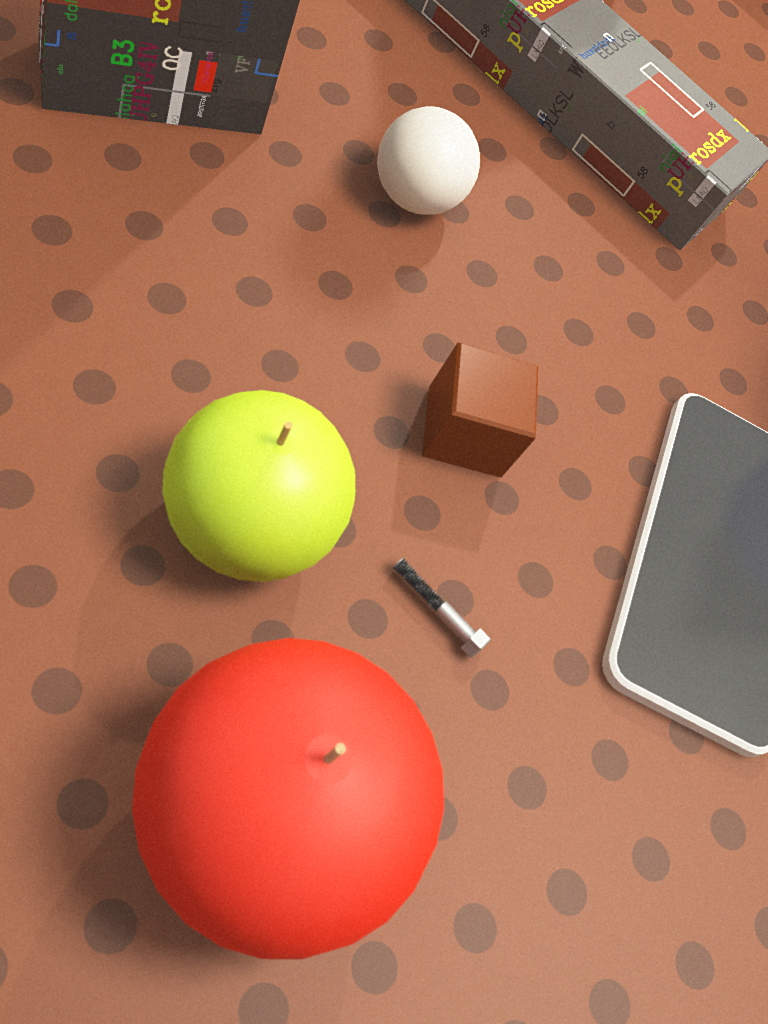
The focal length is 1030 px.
Before I do anything, I need to know how wide the ball is. I need it in centimetres. Answer: 4 cm
